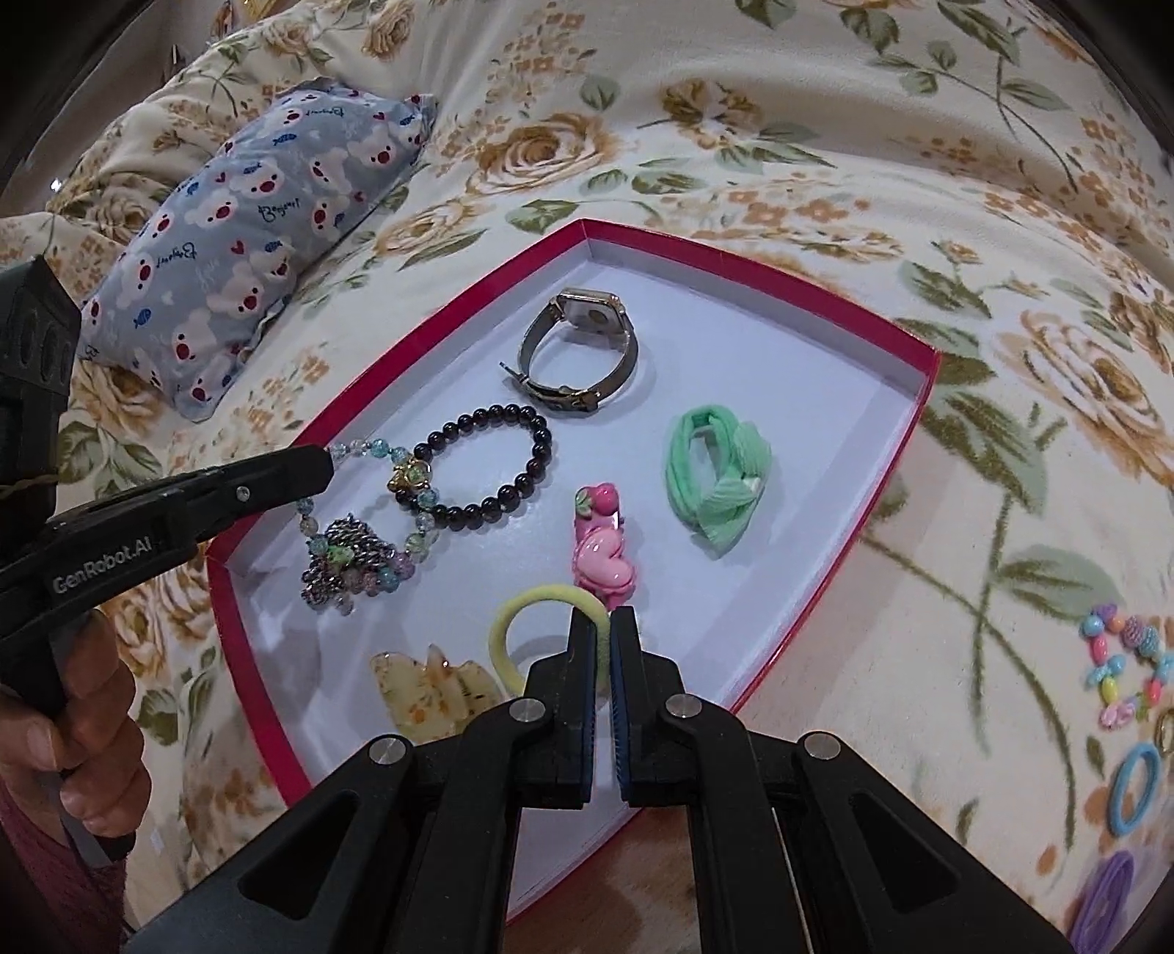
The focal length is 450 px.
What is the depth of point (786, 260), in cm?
23.3
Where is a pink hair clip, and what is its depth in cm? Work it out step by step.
Pixel: (602, 544)
Endpoints: (572, 554), (625, 542)
Size in the image = √((625 - 572)² + (554 - 542)²) = 54 px
True size ≈ 1.8 cm
Depth = focal length × true size / size in the image = 450 × 1.8 / 54 = 15.0 cm
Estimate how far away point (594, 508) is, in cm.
15.1
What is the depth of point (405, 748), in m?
0.07
